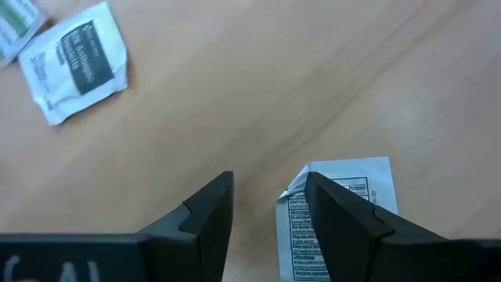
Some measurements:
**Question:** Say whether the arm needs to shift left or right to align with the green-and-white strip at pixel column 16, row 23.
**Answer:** left

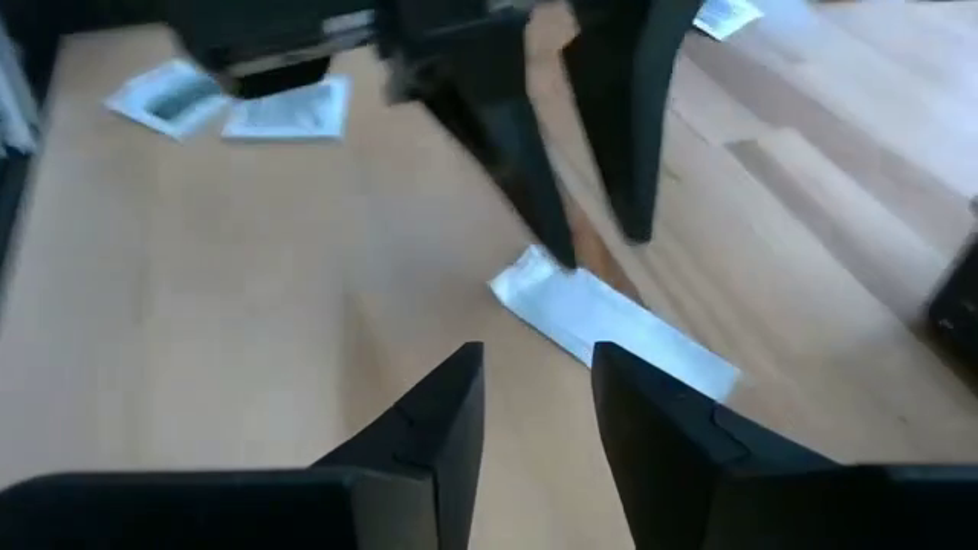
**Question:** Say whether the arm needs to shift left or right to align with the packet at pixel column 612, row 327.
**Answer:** right

